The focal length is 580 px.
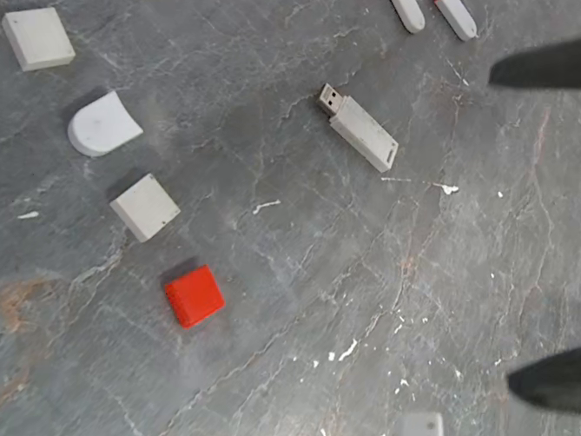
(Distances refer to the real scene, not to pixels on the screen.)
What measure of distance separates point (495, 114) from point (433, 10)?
8.3cm

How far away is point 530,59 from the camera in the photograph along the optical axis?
0.125 m

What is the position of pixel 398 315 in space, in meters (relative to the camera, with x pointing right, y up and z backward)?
(0.058, -0.047, -0.303)

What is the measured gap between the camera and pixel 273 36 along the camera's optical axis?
29.4 cm

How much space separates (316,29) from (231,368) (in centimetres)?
16.9

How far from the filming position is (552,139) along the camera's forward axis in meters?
0.447

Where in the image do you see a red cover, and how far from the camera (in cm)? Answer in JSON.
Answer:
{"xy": [194, 296], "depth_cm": 23.5}

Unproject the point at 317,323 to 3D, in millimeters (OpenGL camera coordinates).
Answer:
(15, -44, -273)

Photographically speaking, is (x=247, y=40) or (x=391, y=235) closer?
(x=247, y=40)

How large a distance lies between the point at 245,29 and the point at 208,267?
10.9 centimetres

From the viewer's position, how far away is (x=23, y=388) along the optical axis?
20.6cm

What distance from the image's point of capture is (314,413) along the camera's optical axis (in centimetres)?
26.2

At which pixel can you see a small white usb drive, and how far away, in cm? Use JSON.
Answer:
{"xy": [421, 435], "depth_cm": 10.1}

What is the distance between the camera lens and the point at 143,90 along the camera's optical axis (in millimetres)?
249

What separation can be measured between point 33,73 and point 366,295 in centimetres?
16.6

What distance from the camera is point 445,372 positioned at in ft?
1.030

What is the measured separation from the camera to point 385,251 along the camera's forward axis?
1.005 ft

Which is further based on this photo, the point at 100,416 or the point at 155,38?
the point at 155,38
